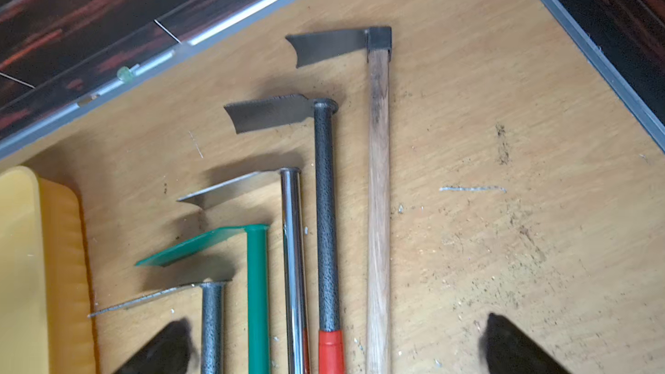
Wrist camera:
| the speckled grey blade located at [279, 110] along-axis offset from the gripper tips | 29 centimeters. |
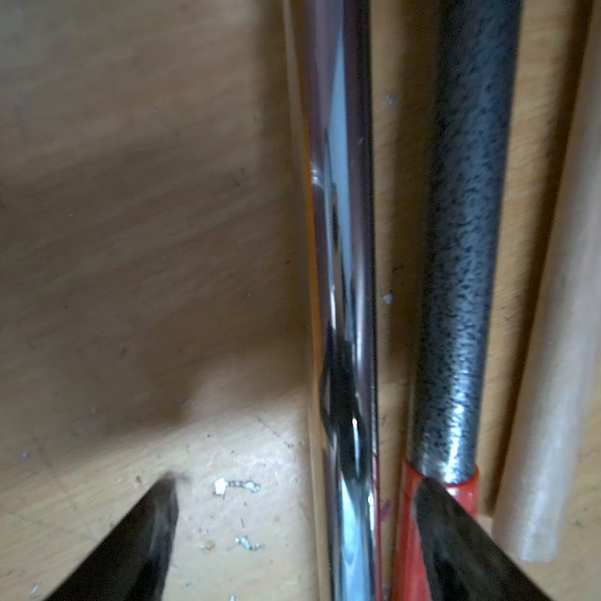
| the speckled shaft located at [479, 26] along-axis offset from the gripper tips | 4 centimeters. |
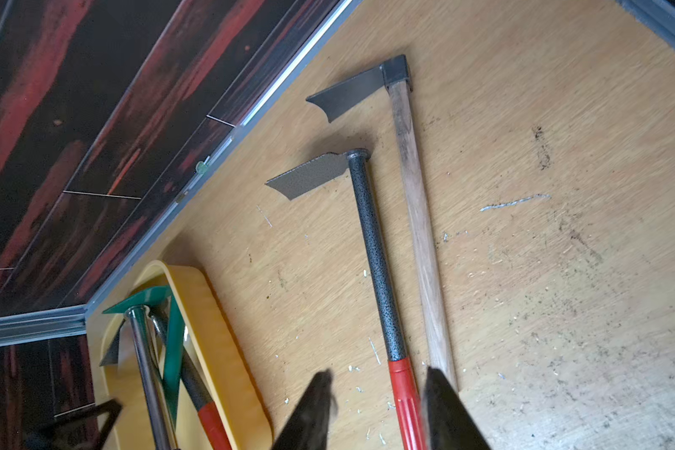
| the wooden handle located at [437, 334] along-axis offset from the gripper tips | 16 centimeters. |
